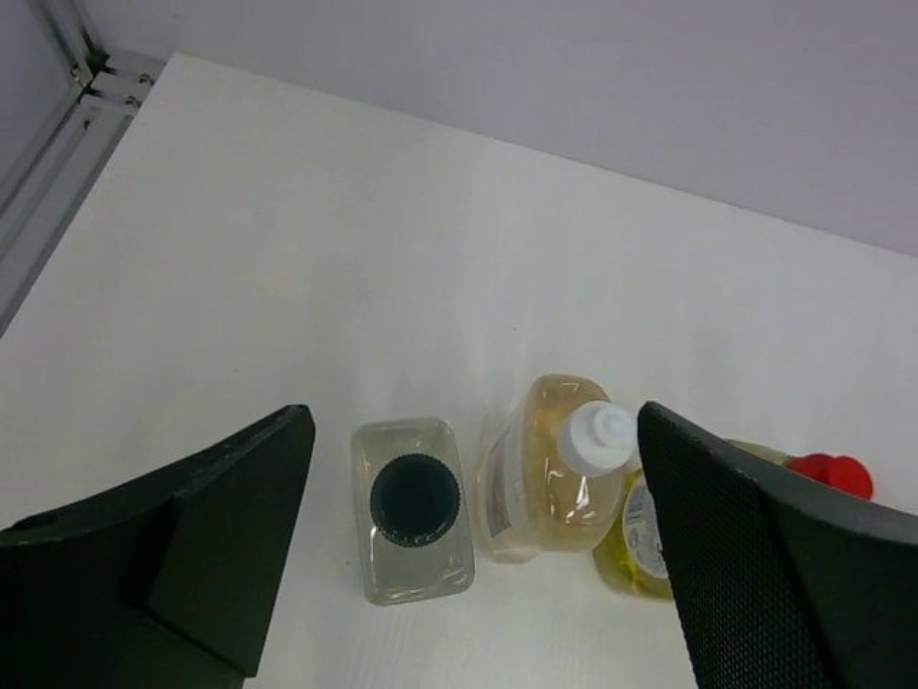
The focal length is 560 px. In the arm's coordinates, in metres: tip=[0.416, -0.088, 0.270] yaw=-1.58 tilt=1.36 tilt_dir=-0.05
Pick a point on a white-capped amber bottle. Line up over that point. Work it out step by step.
White-capped amber bottle: at (550, 477)
Going straight down, the gripper lands at: (431, 485)
Offset right in the image: about 0.058 m
Offset up in the image: about 0.014 m
Image right, in the arm's axes = (cos(yaw), sin(yaw)) = (cos(-1.58), sin(-1.58)) = (-0.009, -1.000)
Image up, in the arm's axes = (-sin(yaw), cos(yaw)) = (1.000, -0.009)
Move = offset right * image right + offset up * image up = 0.058 * (-0.009, -1.000) + 0.014 * (1.000, -0.009) = (0.013, -0.058) m
Target = tip + move = (0.416, -0.088) + (0.013, -0.058) = (0.429, -0.146) m
Distance to move = sqrt(0.013^2 + (-0.058)^2) = 0.059 m
Lined up before the move (within 0.02 m)? 0.059 >= 0.02, so no
